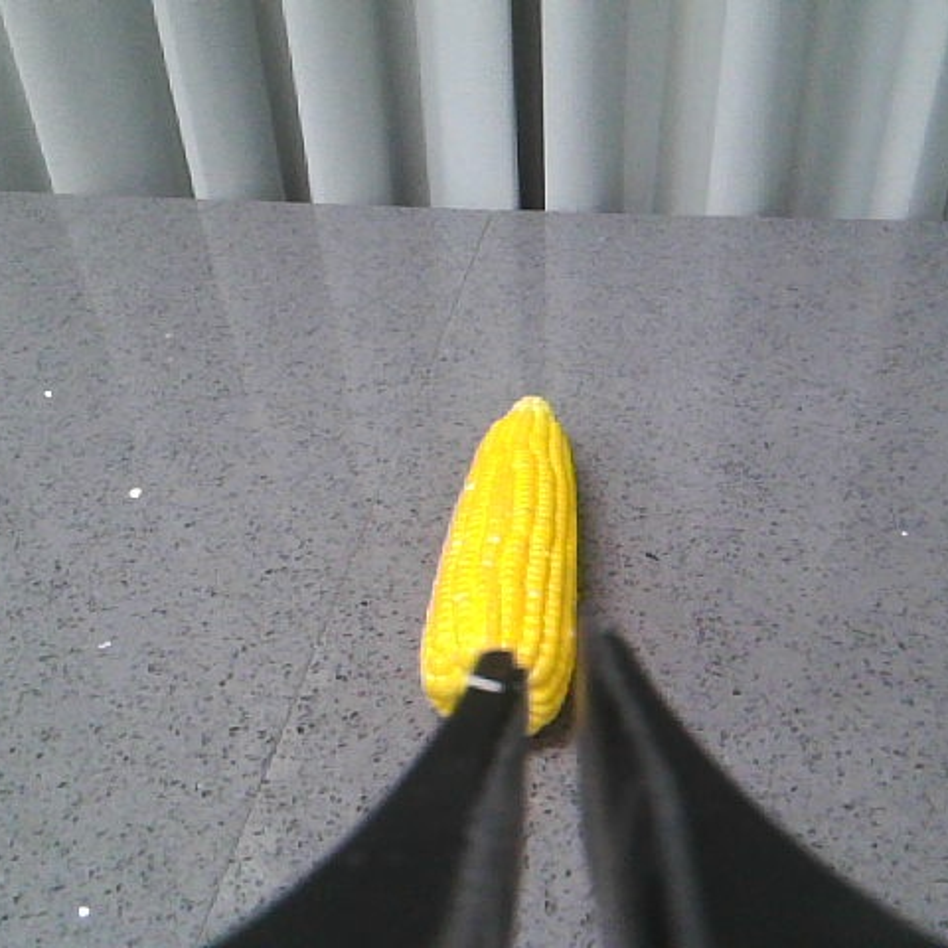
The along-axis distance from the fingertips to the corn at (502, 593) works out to 18.4 centimetres.
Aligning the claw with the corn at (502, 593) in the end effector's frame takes 1.6 centimetres to the left and 8.5 centimetres down.
